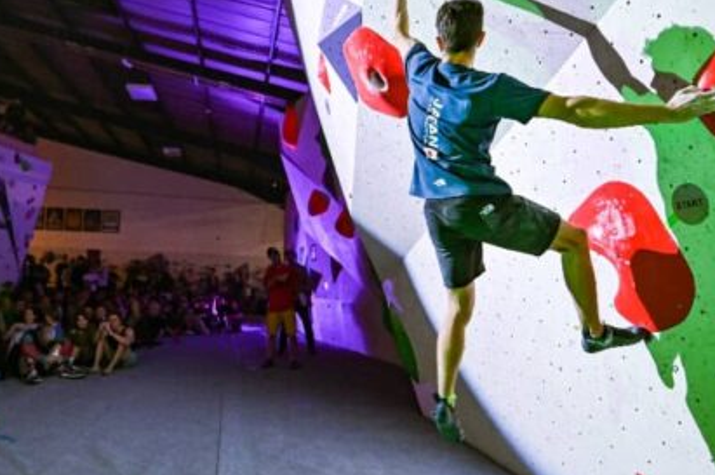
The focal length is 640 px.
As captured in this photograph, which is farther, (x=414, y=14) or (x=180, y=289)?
(x=180, y=289)

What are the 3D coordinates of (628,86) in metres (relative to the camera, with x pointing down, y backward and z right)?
(-0.49, -2.21, 0.86)

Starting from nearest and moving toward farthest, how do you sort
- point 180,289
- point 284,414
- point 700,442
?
point 700,442, point 284,414, point 180,289

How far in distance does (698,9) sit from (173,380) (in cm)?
623

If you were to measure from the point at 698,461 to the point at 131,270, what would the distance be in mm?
14925

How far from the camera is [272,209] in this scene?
19.3m

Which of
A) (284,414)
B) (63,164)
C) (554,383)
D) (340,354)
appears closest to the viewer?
(554,383)

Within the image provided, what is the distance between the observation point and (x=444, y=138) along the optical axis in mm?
1869

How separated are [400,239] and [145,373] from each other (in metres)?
4.60

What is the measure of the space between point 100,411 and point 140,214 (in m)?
14.0

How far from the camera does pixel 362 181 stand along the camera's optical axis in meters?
4.06

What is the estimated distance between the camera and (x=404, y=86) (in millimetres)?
2905

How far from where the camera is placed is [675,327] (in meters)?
2.30

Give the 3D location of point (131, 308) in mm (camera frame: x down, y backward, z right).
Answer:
(1238, -10569, -3935)

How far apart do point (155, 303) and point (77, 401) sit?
244 inches

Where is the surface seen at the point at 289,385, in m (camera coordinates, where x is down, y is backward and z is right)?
(1.59, -6.77, -0.75)

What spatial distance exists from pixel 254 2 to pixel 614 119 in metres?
5.92

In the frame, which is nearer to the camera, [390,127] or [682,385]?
[682,385]

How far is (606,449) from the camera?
2.83m

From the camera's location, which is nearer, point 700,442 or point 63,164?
point 700,442

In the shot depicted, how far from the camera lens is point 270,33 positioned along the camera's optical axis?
24.7 feet

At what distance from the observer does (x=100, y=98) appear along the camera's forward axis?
13.0m

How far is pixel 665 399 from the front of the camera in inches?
95.8
